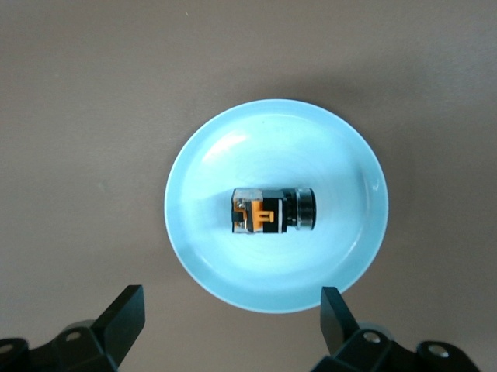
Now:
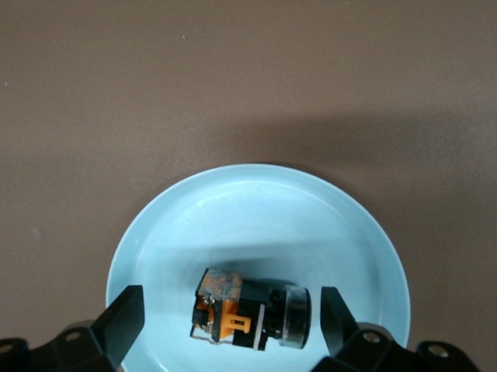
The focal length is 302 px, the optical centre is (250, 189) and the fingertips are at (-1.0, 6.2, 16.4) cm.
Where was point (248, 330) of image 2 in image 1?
[272, 220]
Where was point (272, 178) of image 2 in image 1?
[275, 111]
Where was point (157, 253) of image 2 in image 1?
[195, 184]
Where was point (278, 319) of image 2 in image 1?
[292, 210]
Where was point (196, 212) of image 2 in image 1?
[220, 148]
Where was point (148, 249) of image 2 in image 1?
[188, 183]
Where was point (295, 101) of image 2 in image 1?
[280, 49]
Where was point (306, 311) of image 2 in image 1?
[312, 202]
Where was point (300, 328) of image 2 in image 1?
[309, 213]
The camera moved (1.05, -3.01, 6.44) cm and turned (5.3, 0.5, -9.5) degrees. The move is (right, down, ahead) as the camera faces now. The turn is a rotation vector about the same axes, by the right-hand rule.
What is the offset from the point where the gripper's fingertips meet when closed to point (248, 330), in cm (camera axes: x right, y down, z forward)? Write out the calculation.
Same point in image 1: (272, 220)
Lens distortion: small
With the camera's turn undone = (272, 220) rotated by (-5.3, -0.5, 9.5) degrees = (262, 251)
Shift in y = 251 - 330 = -79 px
Pixels from centre = 251 - 189 = 62 px
Depth = (focal length * move down - pixels from centre * move ahead) / shift = (302 * (-3.01) - 62 * 6.44) / (-79) = (-909.02 - 399.28) / (-79) = -1308.3 / (-79) = 16.6 cm
Right of the camera = (x - centre x) * depth / focal length = (248 - 250) * 16.6 / 302 = -0.1 cm
Down from the camera = (y - centre y) * depth / focal length = (330 - 189) * 16.6 / 302 = 7.8 cm
From the fingertips = (right, down, depth) - fingertips = (-0.1, 7.8, 16.6) - (-1.0, 6.2, 16.4) = (0.9, 1.6, 0.2) cm
Would the fingertips close on that exact spot? maybe
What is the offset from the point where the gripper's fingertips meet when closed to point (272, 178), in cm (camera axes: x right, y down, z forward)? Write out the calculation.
Same point in image 1: (275, 111)
Lens distortion: small
With the camera's turn undone = (275, 111) rotated by (-5.3, -0.5, 9.5) degrees = (282, 145)
Shift in y = 145 - 178 = -33 px
Pixels from centre = 145 - 189 = -44 px
Depth = (focal length * move down - pixels from centre * move ahead) / shift = (302 * (-3.01) - (-44) * 6.44) / (-33) = (-909.02 - (-283.36)) / (-33) = -625.66 / (-33) = 19.0 cm
Right of the camera = (x - centre x) * depth / focal length = (272 - 250) * 19.0 / 302 = 1.4 cm
Down from the camera = (y - centre y) * depth / focal length = (178 - 189) * 19.0 / 302 = -0.7 cm
From the fingertips = (right, down, depth) - fingertips = (1.4, -0.7, 19.0) - (-1.0, 6.2, 16.4) = (2.4, -6.9, 2.6) cm
Would the fingertips close on that exact spot? no
